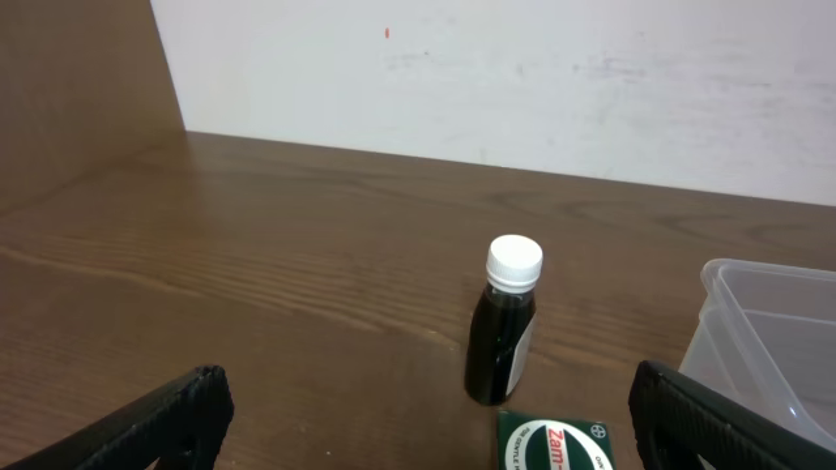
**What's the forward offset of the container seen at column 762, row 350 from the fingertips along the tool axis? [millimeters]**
Approx. 80 millimeters.

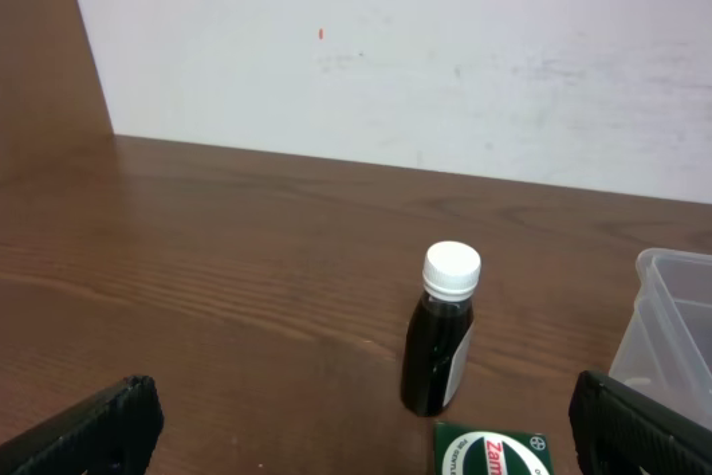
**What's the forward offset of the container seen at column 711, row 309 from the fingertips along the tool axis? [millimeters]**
Approx. 152 millimeters.

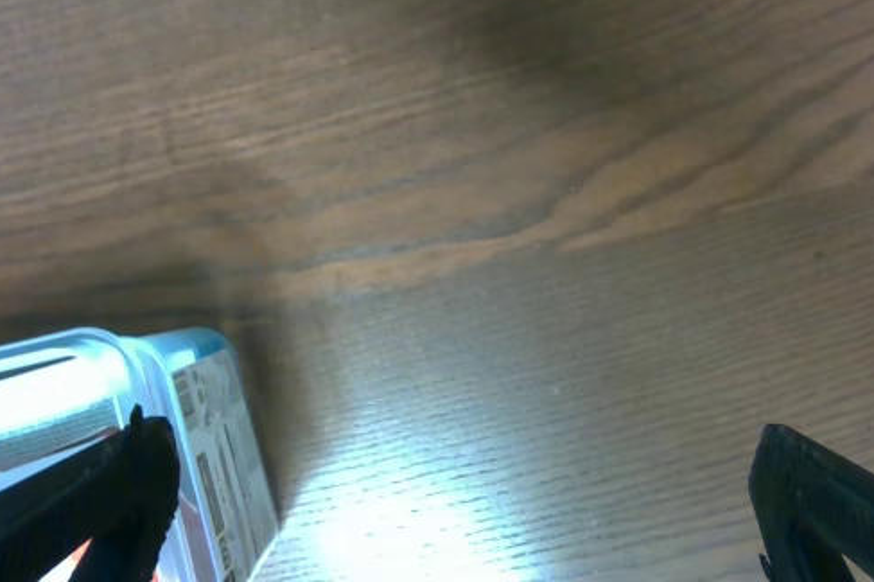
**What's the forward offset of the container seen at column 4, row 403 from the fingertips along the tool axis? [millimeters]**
Approx. 102 millimeters.

